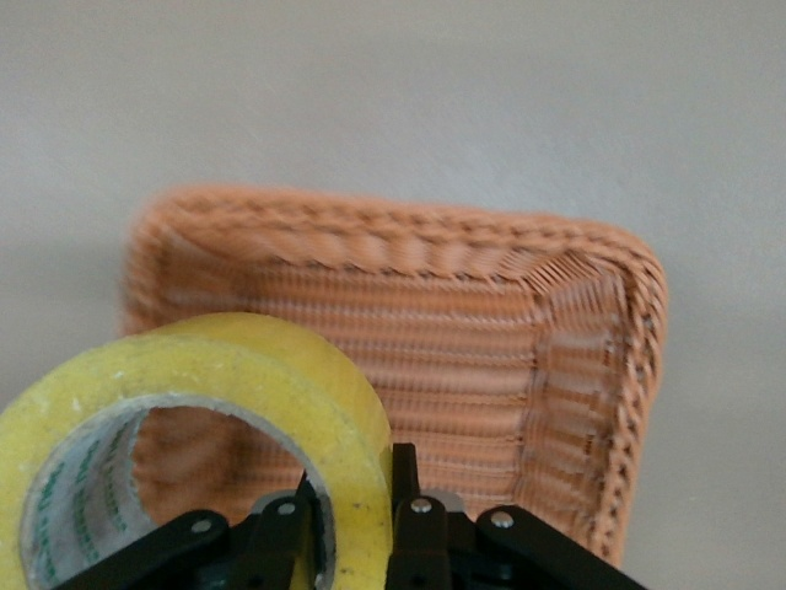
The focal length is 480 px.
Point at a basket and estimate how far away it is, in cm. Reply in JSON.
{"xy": [590, 333], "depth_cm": 23.1}
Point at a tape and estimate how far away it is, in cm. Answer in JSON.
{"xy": [247, 375], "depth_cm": 11.5}
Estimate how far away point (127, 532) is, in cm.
15.6
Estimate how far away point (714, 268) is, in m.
0.270
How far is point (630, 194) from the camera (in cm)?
26.3
